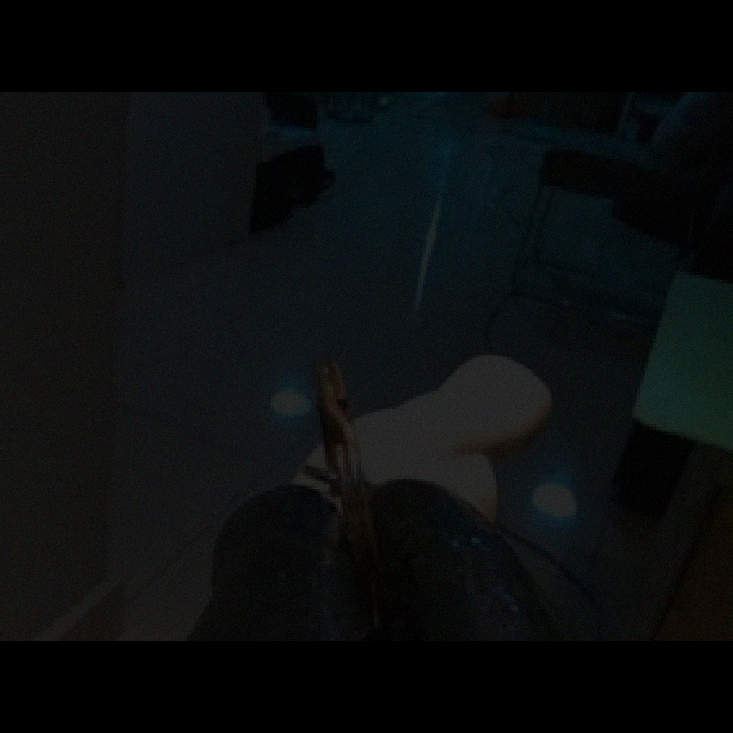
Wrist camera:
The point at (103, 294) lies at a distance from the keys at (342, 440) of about 77.0 centimetres.
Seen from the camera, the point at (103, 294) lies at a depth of 82.5 centimetres.
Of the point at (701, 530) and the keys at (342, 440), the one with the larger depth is the point at (701, 530).
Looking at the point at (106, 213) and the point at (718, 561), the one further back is the point at (106, 213).
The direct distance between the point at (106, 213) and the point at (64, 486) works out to 27.5 centimetres.
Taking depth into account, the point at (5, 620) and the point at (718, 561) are 64.3 centimetres apart.
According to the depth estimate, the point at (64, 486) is 85.5 centimetres from the camera.
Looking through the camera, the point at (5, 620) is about 82.8 centimetres away.
